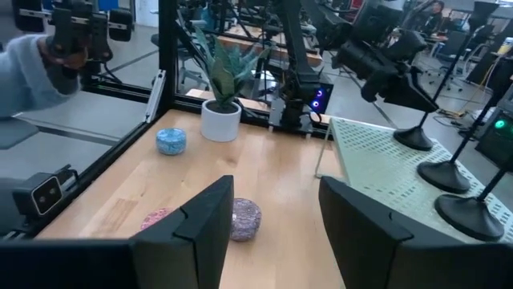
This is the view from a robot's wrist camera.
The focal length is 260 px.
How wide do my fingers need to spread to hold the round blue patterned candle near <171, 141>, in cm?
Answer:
5.8 centimetres
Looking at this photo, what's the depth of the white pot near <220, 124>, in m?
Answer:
0.609 metres
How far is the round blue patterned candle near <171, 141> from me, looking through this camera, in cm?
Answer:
53.3 centimetres
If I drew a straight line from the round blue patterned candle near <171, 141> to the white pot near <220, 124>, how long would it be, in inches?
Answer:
4.9 inches
